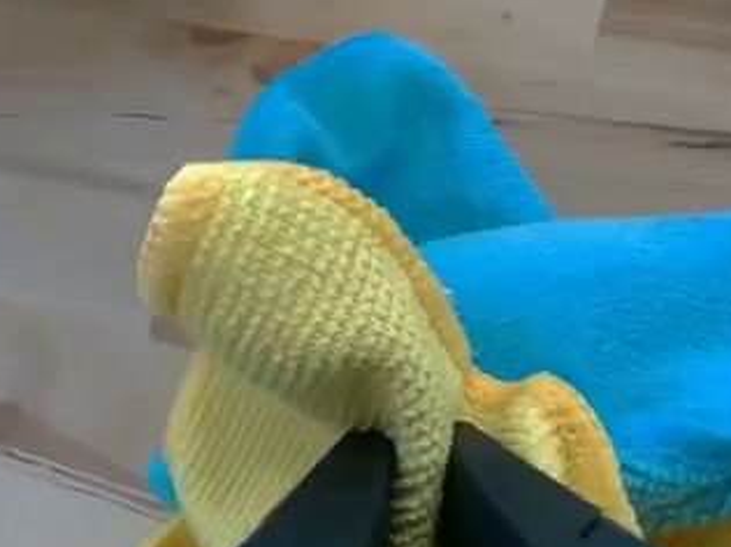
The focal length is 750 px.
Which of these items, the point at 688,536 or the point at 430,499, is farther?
the point at 688,536

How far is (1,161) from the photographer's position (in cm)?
22.7

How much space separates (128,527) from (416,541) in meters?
0.152

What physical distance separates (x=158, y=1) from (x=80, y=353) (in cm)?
10.4

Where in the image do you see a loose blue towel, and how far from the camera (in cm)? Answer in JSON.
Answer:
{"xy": [706, 348], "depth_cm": 15.8}

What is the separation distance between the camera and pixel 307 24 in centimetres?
20.4

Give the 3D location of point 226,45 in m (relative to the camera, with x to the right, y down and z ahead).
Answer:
(-0.038, -0.062, 0.209)

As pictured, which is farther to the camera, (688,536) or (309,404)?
(688,536)

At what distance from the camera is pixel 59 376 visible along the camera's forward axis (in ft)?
0.729

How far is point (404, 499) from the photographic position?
0.093m

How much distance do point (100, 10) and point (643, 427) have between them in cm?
18.3

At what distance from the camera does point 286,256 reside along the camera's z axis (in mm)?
102

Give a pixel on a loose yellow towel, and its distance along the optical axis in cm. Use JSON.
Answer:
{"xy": [291, 325], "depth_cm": 10.0}

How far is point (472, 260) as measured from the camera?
0.164m

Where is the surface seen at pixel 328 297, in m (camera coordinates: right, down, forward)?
(-0.005, 0.003, 0.101)

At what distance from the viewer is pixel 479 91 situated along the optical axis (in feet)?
0.632

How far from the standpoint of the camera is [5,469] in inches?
8.92

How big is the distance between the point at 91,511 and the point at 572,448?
0.537 ft

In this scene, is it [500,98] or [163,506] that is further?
[163,506]
